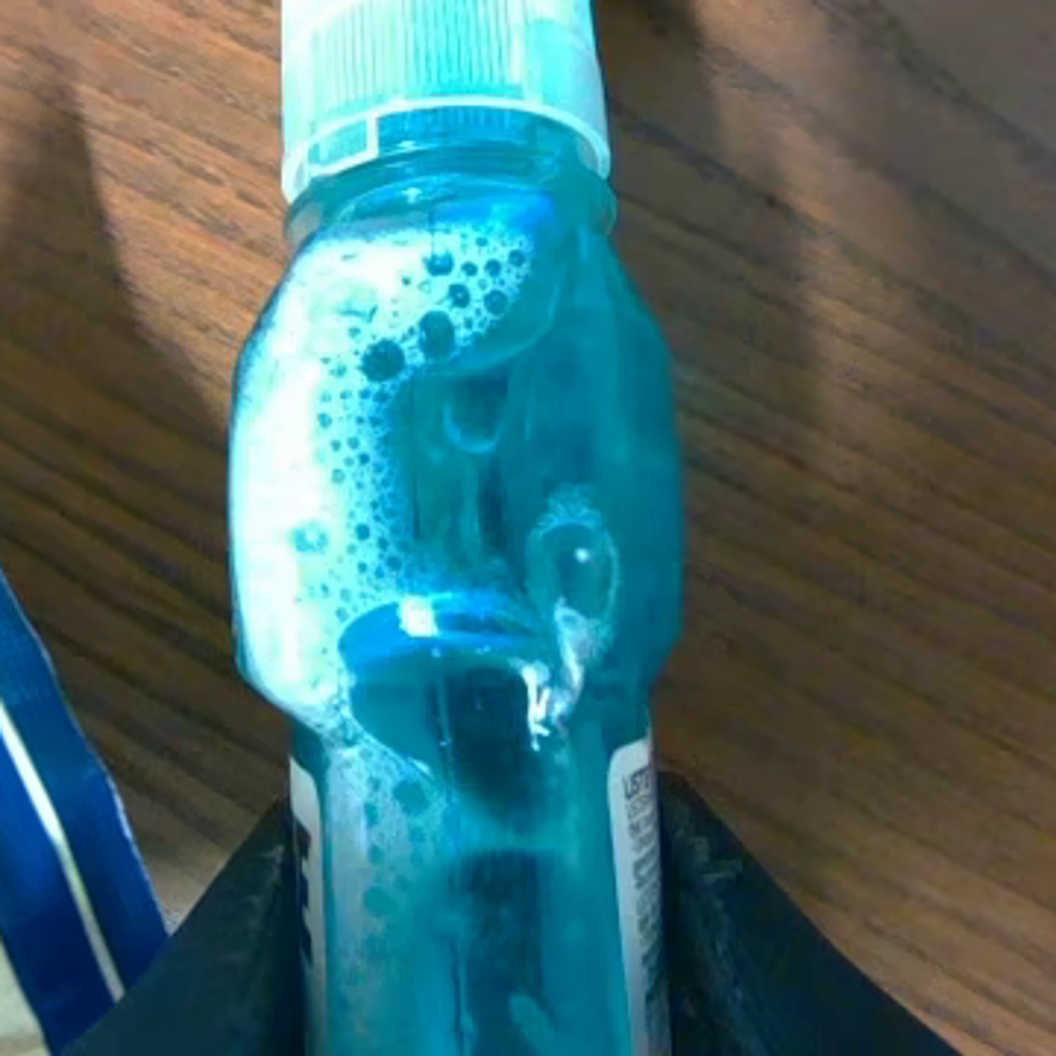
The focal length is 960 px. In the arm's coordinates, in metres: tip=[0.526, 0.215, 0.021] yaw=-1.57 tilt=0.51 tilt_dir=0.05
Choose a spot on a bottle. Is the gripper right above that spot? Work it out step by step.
Bottle: at (456, 473)
Going straight down, the gripper lands at: (449, 873)
Gap right in the picture ~ 0.002 m
Gap up in the picture ~ 0.037 m
Picture right, in the arm's axes = (cos(yaw), sin(yaw)) = (cos(-1.57), sin(-1.57)) = (0.001, -1.000)
Picture up, in the arm's axes = (-sin(yaw), cos(yaw)) = (1.000, 0.001)
Move = gap right * picture right + gap up * picture up = 0.002 * (0.001, -1.000) + 0.037 * (1.000, 0.001) = (0.037, -0.002) m
New position = tip + move = (0.526, 0.215) + (0.037, -0.002) = (0.563, 0.213) m
Length of the move = sqrt(0.037**2 + (-0.002)**2) = 0.037 m
Lined up (within 0.02 m)? 0.037 >= 0.02, so no
